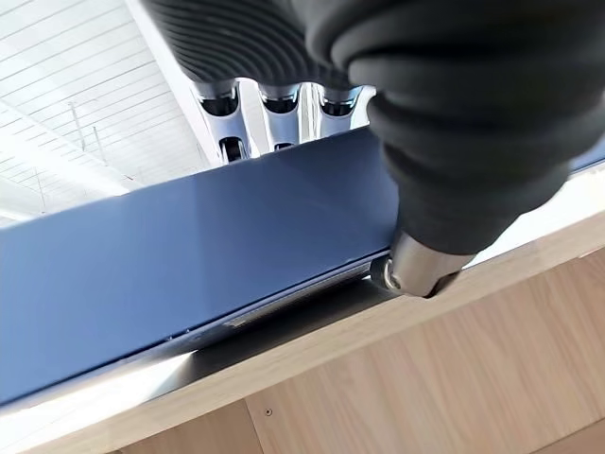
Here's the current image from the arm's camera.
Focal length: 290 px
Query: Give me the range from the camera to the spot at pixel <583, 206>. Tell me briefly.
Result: Relative to the camera, the spot at pixel <583, 206> sits at a depth of 107 millimetres.
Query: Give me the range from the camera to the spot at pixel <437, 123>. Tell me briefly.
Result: Relative to the camera, the spot at pixel <437, 123> sits at a depth of 48 millimetres.
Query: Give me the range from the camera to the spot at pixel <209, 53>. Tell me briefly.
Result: Relative to the camera, the spot at pixel <209, 53> sits at a depth of 73 millimetres.
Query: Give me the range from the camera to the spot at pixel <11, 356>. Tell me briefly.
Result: Relative to the camera, the spot at pixel <11, 356> sits at a depth of 79 millimetres.
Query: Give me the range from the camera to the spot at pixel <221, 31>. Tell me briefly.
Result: Relative to the camera, the spot at pixel <221, 31> sits at a depth of 66 millimetres.
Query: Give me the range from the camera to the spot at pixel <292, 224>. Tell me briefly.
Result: Relative to the camera, the spot at pixel <292, 224> sits at a depth of 97 millimetres.
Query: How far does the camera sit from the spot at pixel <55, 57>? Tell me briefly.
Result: The camera sees the spot at pixel <55, 57> at a depth of 1833 millimetres.
